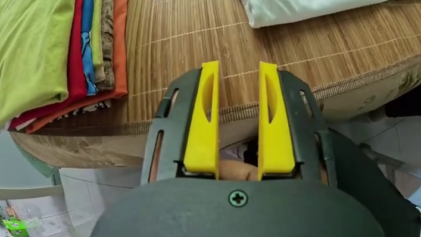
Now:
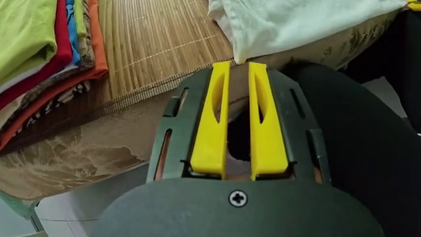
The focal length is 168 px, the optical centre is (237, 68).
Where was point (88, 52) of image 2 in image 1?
[107, 77]
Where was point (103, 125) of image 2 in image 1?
[120, 139]
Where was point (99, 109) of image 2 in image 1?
[118, 127]
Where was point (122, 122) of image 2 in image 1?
[137, 141]
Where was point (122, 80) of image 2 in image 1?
[139, 106]
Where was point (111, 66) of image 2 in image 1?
[131, 89]
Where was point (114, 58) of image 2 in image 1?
[134, 81]
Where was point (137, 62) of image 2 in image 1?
[153, 91]
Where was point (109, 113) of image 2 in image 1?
[125, 133]
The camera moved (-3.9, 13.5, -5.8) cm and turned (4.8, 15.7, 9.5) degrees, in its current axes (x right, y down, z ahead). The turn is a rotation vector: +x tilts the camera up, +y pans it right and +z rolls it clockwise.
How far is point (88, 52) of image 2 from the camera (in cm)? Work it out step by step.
Match in image 1: (107, 77)
Lens distortion: too large to triangulate
Estimated depth ≈ 28.3 cm
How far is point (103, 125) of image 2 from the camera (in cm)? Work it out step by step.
Match in image 1: (120, 139)
Lens distortion: too large to triangulate
Estimated depth ≈ 30.1 cm
